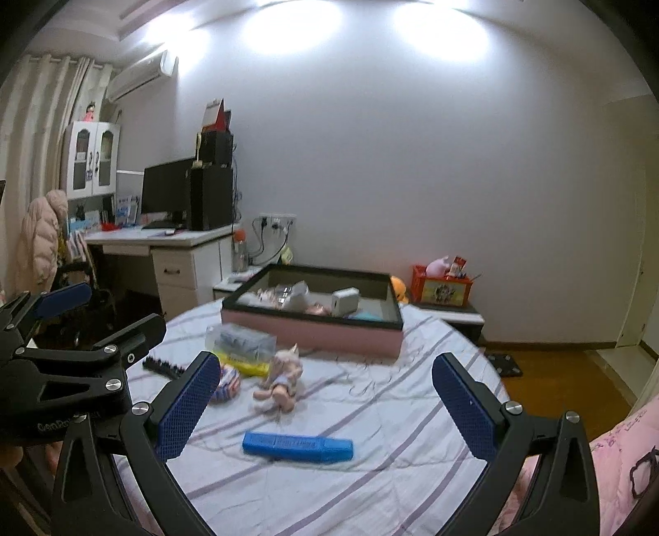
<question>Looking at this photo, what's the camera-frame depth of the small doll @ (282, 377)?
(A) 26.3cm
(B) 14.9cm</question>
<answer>A</answer>
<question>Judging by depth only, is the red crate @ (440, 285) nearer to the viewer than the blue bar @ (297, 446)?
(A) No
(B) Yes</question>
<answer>A</answer>
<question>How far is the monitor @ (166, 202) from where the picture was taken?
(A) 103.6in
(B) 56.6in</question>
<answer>B</answer>
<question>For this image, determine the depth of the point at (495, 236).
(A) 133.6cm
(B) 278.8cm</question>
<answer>A</answer>
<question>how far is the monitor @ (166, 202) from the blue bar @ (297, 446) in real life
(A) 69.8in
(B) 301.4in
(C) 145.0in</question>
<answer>A</answer>
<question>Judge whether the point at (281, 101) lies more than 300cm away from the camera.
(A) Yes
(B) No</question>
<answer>B</answer>
